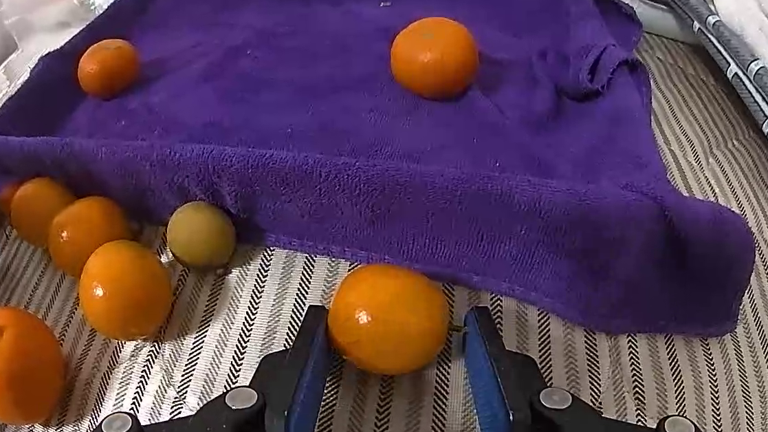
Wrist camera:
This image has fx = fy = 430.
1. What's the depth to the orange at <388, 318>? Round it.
Approximately 10 centimetres.
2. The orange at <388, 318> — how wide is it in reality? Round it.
3 centimetres or so.
